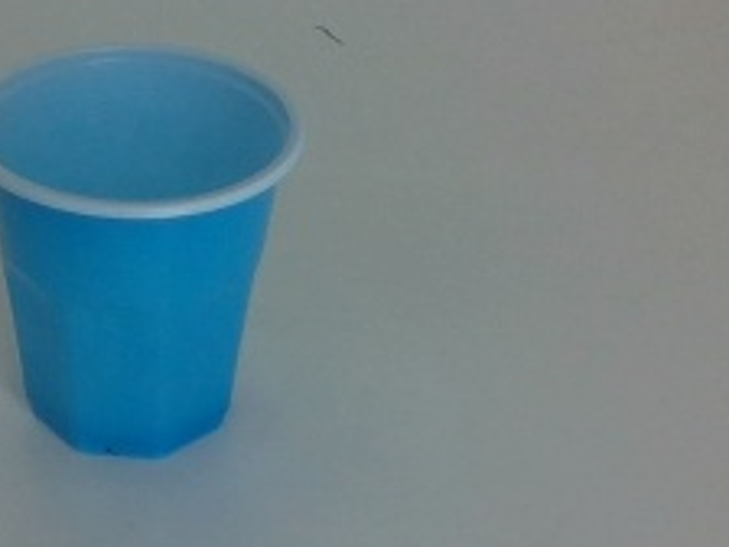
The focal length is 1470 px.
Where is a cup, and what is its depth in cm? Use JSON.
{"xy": [135, 141], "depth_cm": 34.6}
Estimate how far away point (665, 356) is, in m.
0.373
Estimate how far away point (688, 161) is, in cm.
45.5
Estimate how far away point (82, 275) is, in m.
0.298
